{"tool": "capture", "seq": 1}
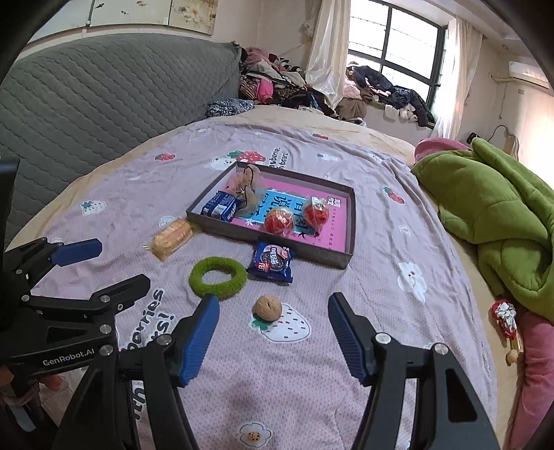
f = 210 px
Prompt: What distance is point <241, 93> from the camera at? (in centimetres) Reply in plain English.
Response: Its depth is about 143.6 cm.

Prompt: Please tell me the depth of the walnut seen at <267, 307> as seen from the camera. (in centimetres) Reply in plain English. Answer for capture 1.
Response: That's 24.7 cm.

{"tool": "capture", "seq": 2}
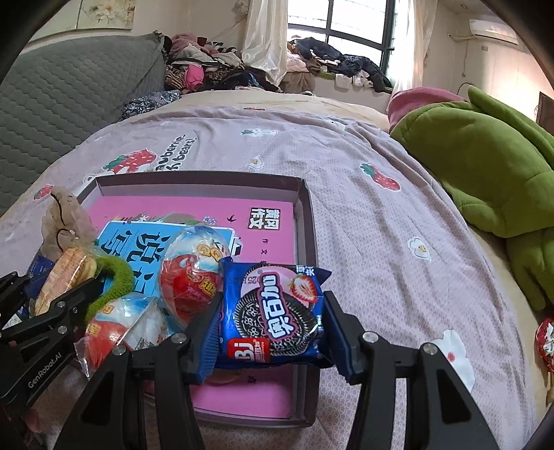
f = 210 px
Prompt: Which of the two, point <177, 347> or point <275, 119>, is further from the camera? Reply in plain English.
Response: Point <275, 119>, it's more distant.

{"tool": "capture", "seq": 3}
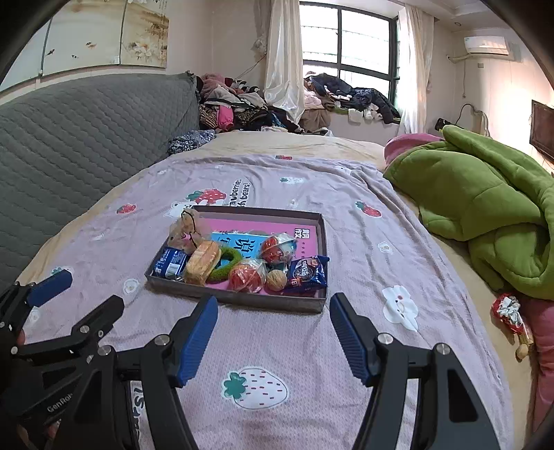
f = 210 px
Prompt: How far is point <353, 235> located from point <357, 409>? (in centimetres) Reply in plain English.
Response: Straight line: 34.8 cm.

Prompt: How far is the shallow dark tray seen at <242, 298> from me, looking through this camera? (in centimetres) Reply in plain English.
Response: 29.9 cm or so.

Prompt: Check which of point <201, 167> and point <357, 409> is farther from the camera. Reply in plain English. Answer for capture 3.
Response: My answer is point <201, 167>.

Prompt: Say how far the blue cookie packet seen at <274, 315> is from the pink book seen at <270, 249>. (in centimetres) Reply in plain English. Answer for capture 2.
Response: Close to 9.7 cm.

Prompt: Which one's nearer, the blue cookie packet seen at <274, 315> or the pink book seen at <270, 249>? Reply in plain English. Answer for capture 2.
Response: the blue cookie packet

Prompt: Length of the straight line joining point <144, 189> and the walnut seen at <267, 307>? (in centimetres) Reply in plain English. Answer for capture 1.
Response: roughly 42.5 cm

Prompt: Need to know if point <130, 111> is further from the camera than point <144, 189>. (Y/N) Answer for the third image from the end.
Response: Y.

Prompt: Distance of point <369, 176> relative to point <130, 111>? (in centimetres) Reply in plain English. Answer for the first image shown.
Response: I get 95.7 cm.

